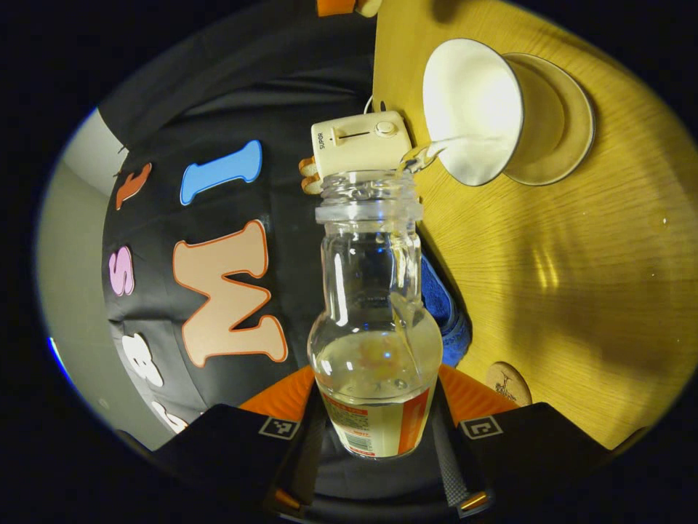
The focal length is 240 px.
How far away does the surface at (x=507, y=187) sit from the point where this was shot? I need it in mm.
Around 139 mm
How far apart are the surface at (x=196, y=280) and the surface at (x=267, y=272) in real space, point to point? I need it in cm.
Around 20.1 cm
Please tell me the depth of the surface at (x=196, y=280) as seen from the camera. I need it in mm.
Around 479 mm
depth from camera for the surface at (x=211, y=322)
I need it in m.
Around 0.469 m
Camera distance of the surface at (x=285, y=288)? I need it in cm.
Around 47.8 cm
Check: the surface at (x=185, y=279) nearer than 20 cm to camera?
No
